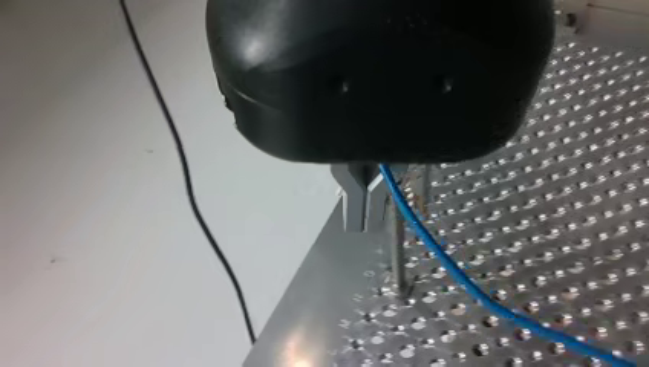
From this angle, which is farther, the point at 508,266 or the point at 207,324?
the point at 207,324

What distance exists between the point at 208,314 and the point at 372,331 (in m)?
0.14

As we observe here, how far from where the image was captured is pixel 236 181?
41.8 cm

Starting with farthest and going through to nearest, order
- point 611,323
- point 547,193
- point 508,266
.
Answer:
point 547,193 > point 508,266 > point 611,323

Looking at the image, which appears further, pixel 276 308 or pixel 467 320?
pixel 276 308

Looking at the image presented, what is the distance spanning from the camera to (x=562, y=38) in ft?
1.46

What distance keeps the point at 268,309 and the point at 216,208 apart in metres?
0.11

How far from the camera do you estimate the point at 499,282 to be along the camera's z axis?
313 millimetres

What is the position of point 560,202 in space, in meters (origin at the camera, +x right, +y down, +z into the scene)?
(0.169, 0.003, 0.342)

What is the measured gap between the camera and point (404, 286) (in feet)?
1.04

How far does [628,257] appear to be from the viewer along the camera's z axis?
1.019 feet

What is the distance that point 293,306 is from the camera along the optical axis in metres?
0.32

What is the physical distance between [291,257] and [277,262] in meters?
0.01

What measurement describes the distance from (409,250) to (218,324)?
0.513 feet

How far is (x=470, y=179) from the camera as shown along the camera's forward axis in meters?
0.36

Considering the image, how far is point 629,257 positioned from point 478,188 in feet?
0.36

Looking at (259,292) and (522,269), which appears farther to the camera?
(259,292)

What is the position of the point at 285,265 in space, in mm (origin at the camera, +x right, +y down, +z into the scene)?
(-34, 52, 361)

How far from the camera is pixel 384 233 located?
1.137 ft

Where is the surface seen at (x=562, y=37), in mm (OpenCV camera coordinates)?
(222, -154, 446)

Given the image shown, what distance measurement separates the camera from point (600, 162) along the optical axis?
0.36 meters

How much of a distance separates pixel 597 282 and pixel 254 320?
237 mm

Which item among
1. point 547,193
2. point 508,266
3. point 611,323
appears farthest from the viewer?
point 547,193
